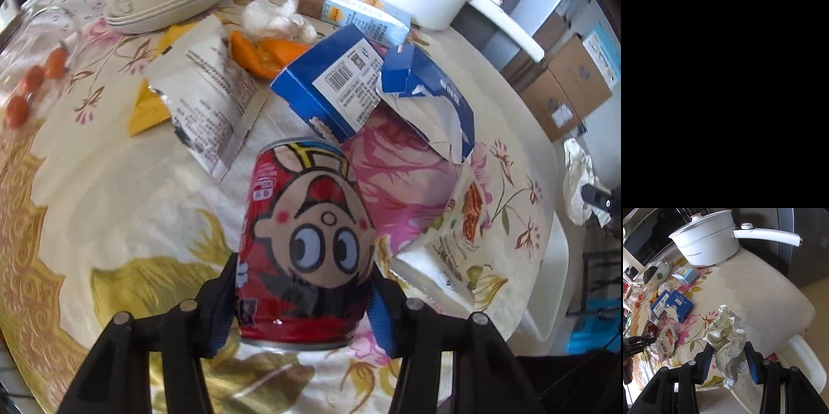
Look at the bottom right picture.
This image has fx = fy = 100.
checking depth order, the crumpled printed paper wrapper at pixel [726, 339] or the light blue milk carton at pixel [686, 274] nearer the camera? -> the crumpled printed paper wrapper
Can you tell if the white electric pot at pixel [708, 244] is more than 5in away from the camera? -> yes
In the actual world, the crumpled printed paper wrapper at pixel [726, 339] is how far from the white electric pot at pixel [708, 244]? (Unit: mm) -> 265mm
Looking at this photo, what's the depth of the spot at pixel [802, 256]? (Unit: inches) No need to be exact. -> 10in
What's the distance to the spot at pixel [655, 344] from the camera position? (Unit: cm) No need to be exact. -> 26cm
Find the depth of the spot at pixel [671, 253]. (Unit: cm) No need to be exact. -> 42cm
